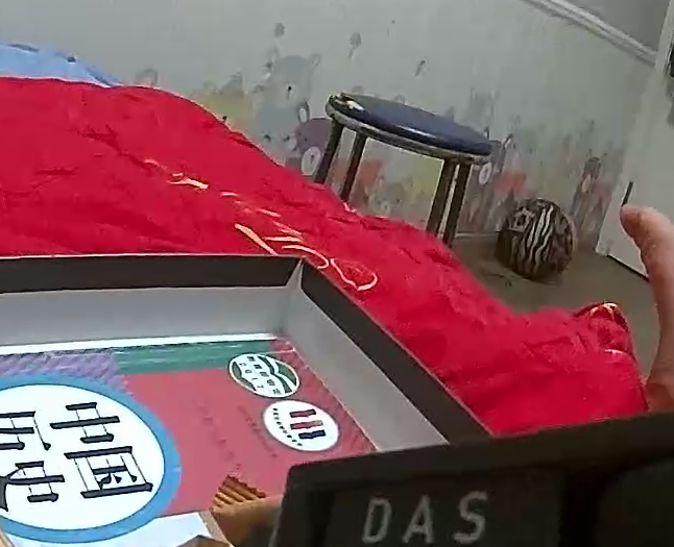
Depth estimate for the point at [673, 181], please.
2.8 meters
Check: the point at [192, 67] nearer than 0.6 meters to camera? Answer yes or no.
no
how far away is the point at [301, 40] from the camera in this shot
1.6 meters
